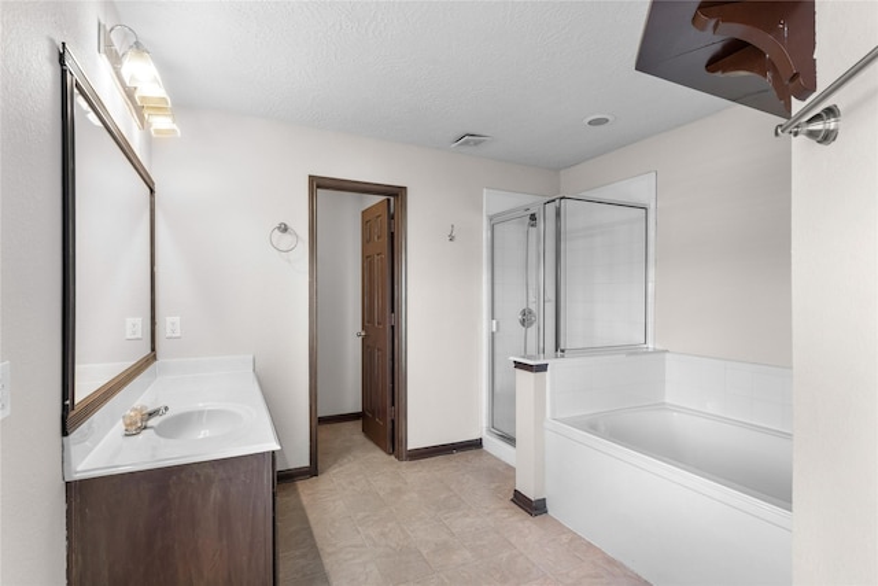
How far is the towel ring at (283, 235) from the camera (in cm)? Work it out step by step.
Edge pixels: (272, 228), (294, 249)
Real size ≈ 20.5 cm
Size in pixels = √((294 - 272)² + (249 - 228)²) = 30 px
Focal length ≈ 450 px
Depth = focal length × real size / size in pixels = 450 × 20.5 / 30 = 307.5 cm
